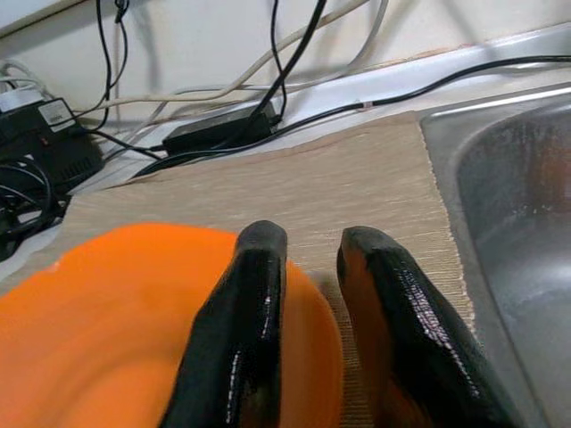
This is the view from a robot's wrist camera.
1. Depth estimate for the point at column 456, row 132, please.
289 millimetres from the camera.
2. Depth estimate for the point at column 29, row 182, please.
406 millimetres from the camera.
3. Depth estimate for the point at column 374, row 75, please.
406 millimetres from the camera.
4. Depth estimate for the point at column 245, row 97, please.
443 millimetres from the camera.
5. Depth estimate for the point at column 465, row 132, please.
287 millimetres from the camera.
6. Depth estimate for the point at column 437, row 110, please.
330 millimetres from the camera.
